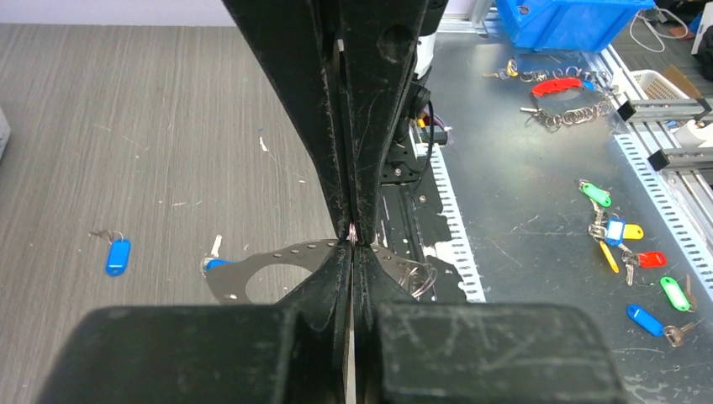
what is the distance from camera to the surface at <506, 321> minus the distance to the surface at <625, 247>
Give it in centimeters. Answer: -50.0 cm
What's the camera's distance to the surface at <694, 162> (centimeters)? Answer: 61.5 cm
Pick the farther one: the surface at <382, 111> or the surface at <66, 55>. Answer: the surface at <66, 55>
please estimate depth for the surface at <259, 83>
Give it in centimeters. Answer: 61.9 cm
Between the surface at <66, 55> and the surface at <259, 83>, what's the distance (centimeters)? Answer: 32.4 cm
